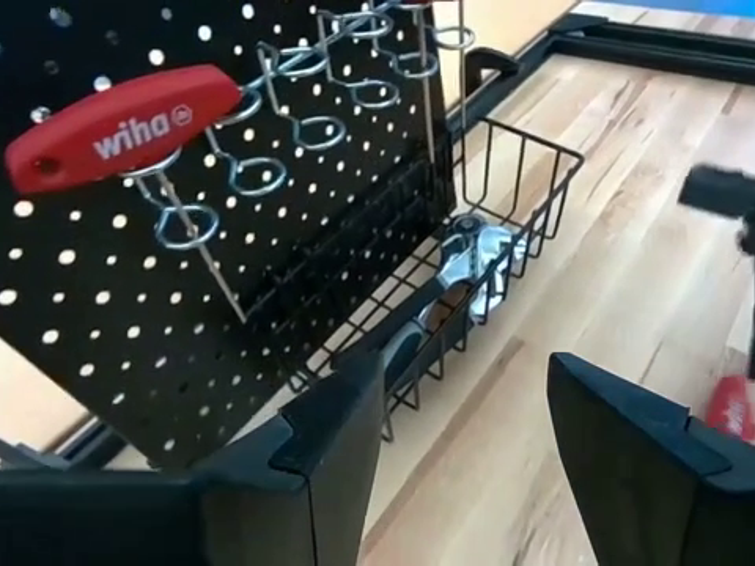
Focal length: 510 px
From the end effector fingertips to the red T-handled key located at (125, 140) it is 5.6 inches.
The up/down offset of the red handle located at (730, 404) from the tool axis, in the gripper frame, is 5.1 inches down.
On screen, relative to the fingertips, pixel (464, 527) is lower.
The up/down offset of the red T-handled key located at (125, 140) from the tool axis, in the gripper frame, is 1.7 inches up.
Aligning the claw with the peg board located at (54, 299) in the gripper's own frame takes 6.6 inches left and 0.9 inches down.
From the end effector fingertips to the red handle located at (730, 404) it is 11.7 inches.
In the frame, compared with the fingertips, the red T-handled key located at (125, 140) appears higher.
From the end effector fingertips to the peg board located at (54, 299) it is 7.9 inches.
